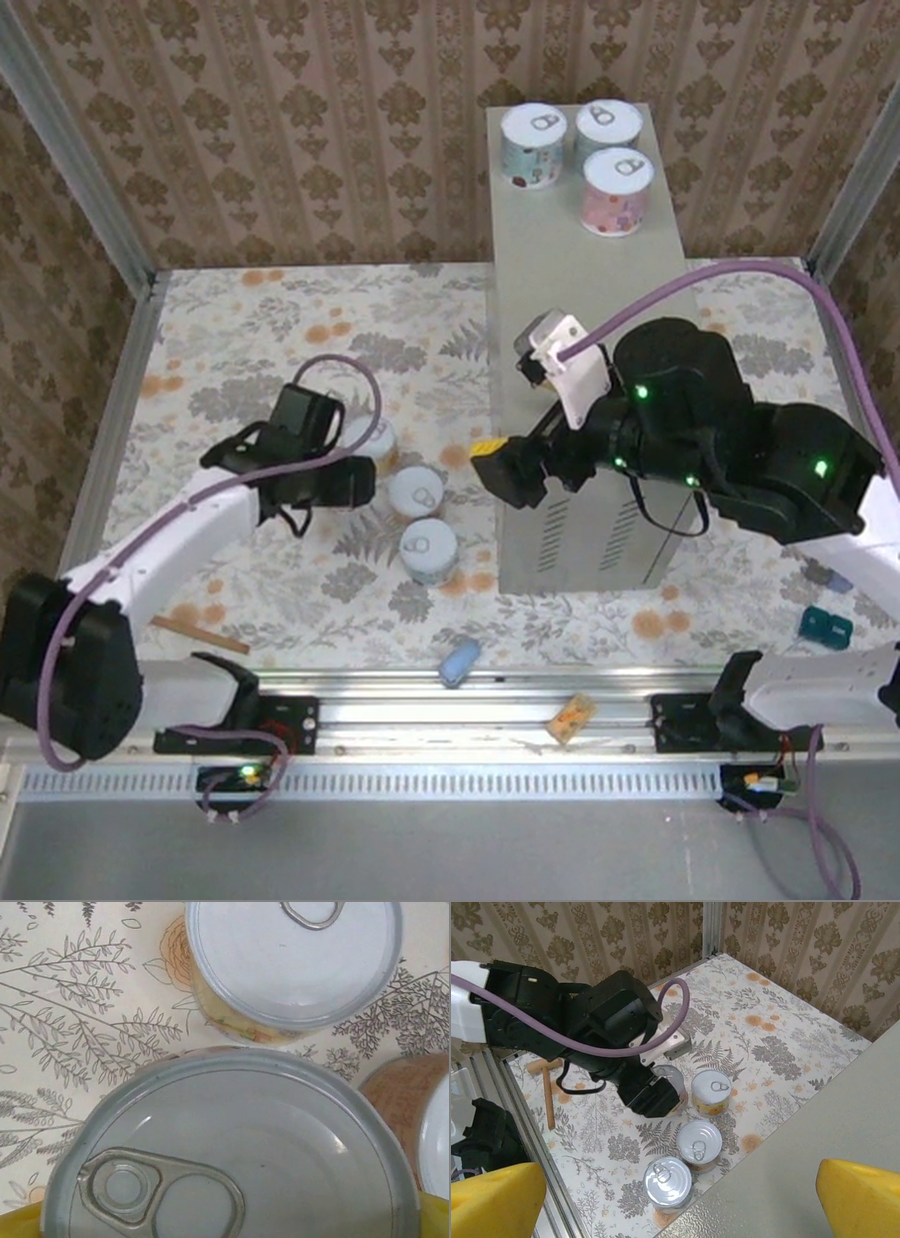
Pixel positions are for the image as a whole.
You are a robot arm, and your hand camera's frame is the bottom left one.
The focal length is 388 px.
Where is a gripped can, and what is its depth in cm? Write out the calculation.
Pixel: (233, 1192)
Opposite edges: (51, 1179), (411, 1179)
Span in pixels = 411 - 51 = 360 px
Real span ≈ 7.1 cm
Depth = focal length × real span / span in pixels = 388 × 7.1 / 360 = 7.7 cm
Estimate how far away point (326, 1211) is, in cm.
7.6
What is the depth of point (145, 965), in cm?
18.5
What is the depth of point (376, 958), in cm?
13.2
